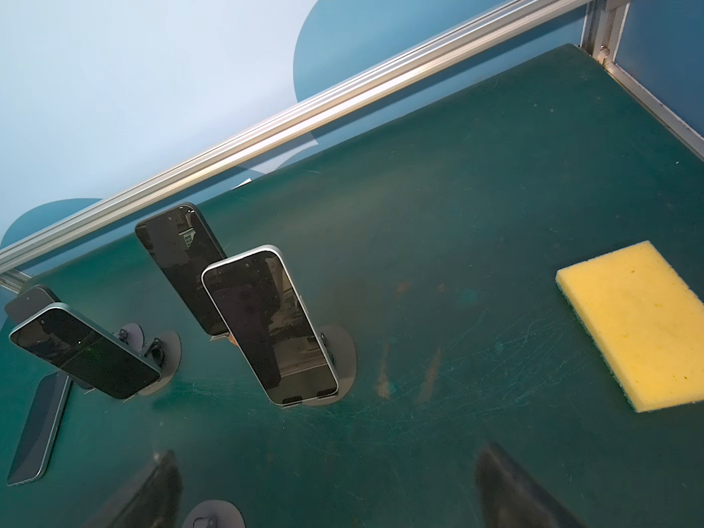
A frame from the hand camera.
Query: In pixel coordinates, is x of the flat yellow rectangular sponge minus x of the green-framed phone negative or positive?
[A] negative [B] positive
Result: [B]
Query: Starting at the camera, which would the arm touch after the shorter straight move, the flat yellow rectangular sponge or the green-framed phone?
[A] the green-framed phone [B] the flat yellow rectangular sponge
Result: [B]
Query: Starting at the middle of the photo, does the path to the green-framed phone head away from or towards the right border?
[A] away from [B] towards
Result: [A]
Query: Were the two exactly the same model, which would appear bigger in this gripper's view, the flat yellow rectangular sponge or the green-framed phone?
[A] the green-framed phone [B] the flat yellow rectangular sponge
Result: [B]
